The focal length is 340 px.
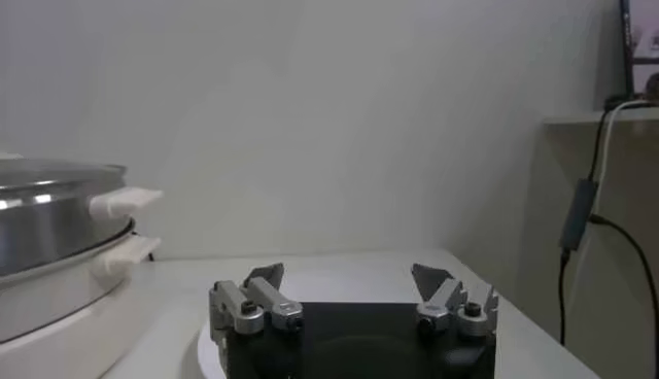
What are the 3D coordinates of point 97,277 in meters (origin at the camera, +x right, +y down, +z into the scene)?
(-0.248, 0.091, 0.352)

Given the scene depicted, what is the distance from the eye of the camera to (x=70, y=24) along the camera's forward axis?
0.625 metres

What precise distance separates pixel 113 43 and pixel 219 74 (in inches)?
8.00

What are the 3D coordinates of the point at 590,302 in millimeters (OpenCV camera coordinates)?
(624, 270, 810)

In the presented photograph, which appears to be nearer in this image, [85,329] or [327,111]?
[85,329]

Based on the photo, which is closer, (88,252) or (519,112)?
(88,252)

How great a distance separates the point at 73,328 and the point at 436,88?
689 mm

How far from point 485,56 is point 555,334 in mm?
691

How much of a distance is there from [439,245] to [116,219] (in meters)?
0.626

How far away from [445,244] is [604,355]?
1.696ft

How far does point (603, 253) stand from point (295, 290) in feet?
2.438

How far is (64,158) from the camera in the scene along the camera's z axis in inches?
26.30

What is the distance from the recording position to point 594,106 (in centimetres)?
73.7

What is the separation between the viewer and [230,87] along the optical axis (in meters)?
0.665

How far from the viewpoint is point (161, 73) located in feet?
2.137

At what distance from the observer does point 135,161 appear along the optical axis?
67.8 centimetres

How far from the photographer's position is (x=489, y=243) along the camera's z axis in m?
0.775

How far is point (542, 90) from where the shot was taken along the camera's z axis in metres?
0.718

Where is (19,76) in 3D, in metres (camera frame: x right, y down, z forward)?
(-0.597, -0.217, 0.637)

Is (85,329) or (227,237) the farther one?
(227,237)

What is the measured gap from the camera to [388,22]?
66.5 centimetres
